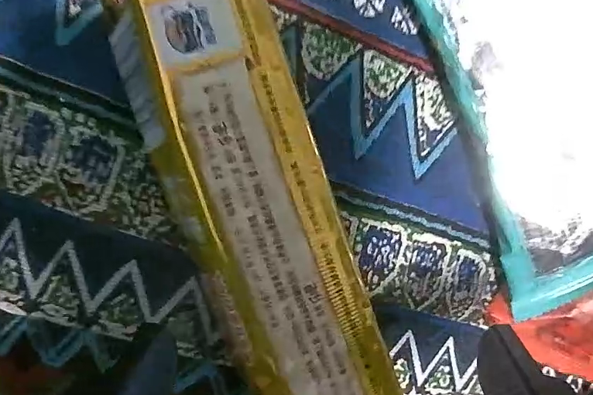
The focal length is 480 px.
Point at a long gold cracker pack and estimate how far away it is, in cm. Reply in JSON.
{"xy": [195, 39], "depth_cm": 9.8}
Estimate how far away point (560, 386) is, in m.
0.08
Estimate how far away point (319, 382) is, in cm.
10.7
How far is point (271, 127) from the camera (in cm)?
10.4
